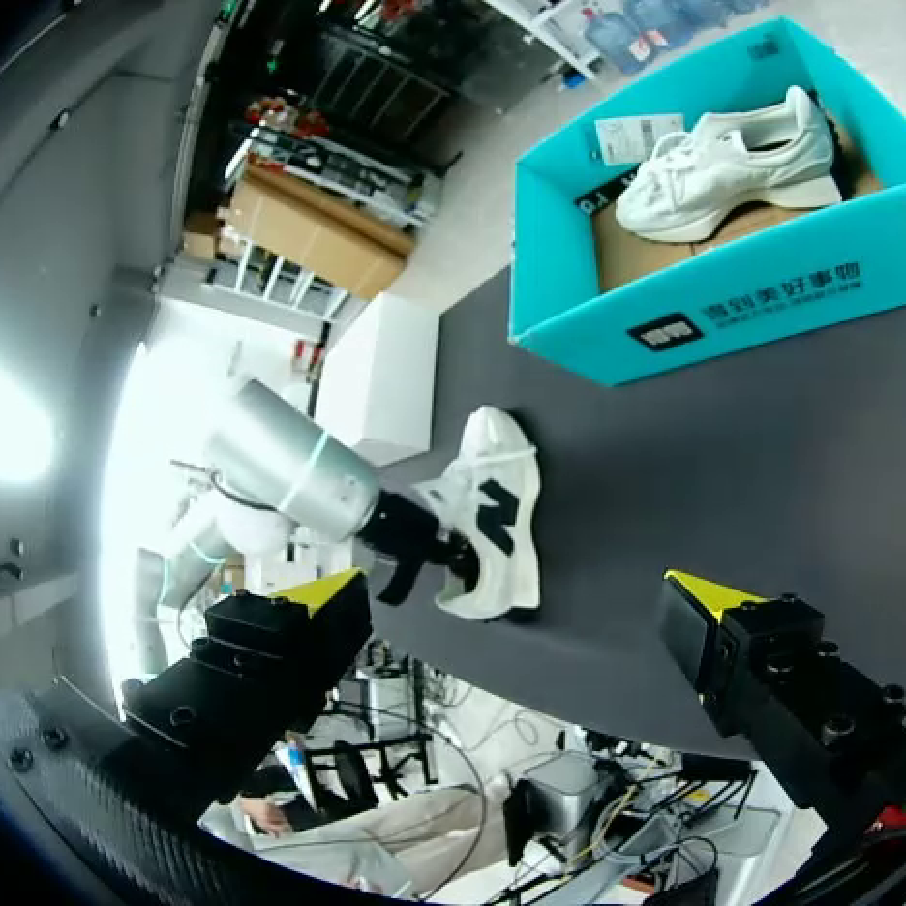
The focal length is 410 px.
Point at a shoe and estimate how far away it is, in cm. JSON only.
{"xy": [483, 498], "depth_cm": 49.6}
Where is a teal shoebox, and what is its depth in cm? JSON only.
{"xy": [744, 277], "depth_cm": 25.1}
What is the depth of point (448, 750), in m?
1.667
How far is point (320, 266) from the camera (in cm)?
328.4
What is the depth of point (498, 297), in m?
0.700
